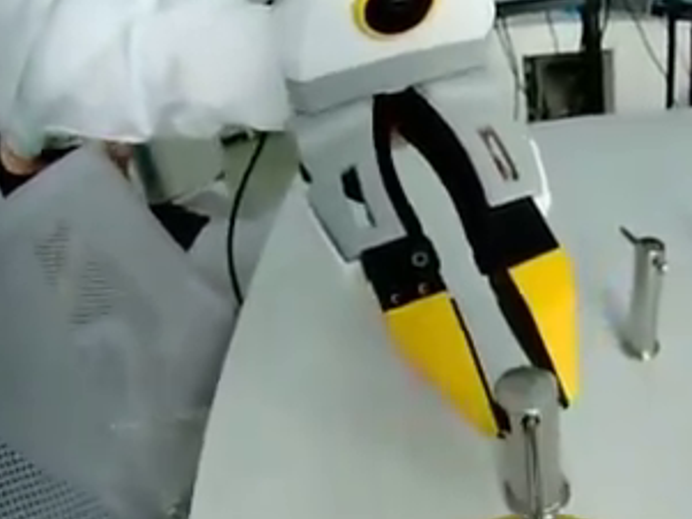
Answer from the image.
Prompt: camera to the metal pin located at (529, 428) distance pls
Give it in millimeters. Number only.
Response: 129

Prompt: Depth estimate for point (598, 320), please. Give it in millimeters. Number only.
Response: 234

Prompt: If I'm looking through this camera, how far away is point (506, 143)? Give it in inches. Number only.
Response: 6.5

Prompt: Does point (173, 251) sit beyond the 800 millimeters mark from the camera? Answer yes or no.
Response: No.

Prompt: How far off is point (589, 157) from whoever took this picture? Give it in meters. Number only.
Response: 0.426

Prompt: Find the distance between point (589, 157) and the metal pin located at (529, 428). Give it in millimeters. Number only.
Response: 380

